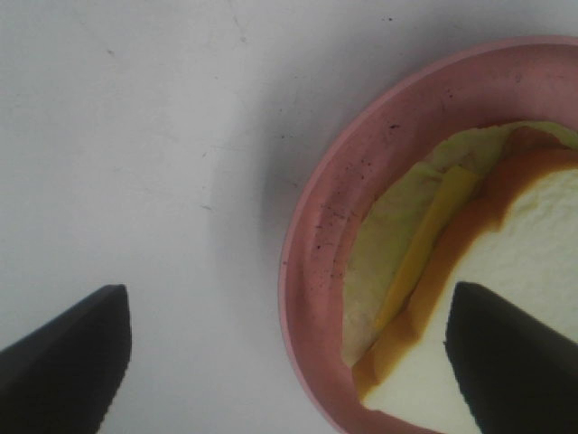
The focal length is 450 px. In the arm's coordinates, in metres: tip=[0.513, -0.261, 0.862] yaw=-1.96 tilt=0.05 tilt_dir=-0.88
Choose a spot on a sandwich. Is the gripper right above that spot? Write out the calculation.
Sandwich: pixel (515, 253)
Where the gripper would land: (279, 197)
Error right in the picture ≈ 0.090 m
Error up in the picture ≈ -0.006 m
Picture right, in the arm's axes = (cos(yaw), sin(yaw)) = (cos(-1.96), sin(-1.96)) = (-0.379, -0.925)
Picture up, in the arm's axes = (-sin(yaw), cos(yaw)) = (0.925, -0.379)
Move = error right * picture right + error up * picture up = 0.090 * (-0.379, -0.925) + (-0.006) * (0.925, -0.379) = (-0.040, -0.081) m
New position = tip + move = (0.513, -0.261) + (-0.040, -0.081) = (0.473, -0.342) m
Length of the move = sqrt((-0.040)^2 + (-0.081)^2) = 0.090 m
Lined up (within 0.02 m)? 0.090 >= 0.02, so no
